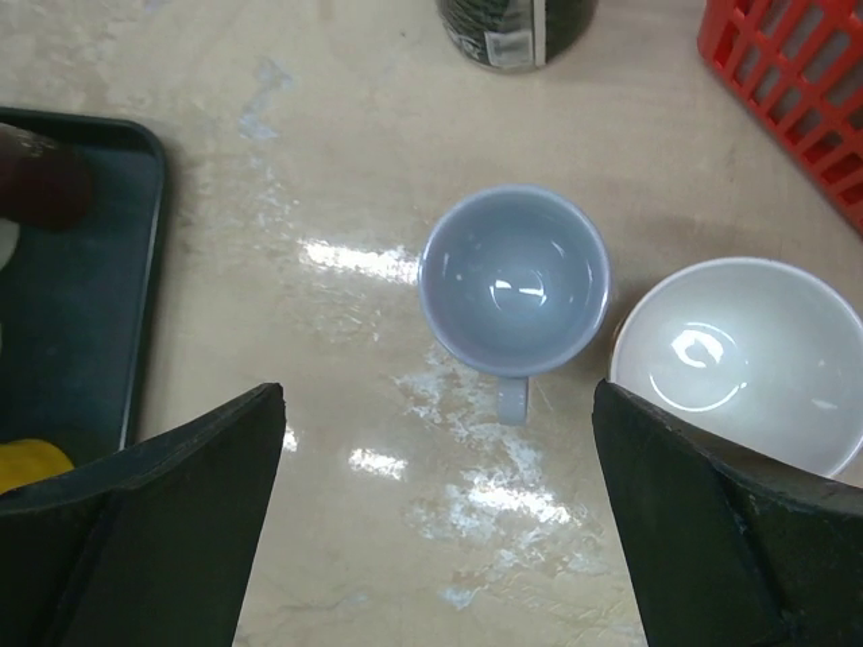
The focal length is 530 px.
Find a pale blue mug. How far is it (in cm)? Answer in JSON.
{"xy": [513, 281], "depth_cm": 31.2}
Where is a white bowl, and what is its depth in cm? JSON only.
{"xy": [735, 353], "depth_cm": 29.9}
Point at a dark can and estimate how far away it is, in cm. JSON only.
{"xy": [517, 27], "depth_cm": 28.1}
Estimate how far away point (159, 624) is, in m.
0.085
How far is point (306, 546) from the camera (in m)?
0.355
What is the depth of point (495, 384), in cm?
33.3
